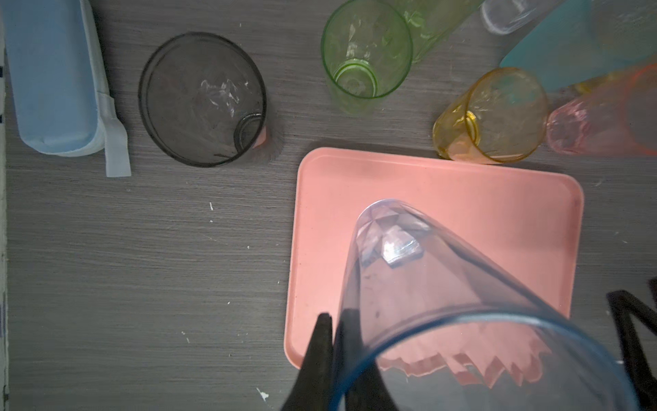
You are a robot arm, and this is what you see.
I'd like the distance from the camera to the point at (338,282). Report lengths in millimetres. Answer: 305
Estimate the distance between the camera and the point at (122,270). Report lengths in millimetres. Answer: 291
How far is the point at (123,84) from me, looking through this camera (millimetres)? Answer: 280
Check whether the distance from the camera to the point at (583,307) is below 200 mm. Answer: No.
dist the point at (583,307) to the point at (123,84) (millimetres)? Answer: 675
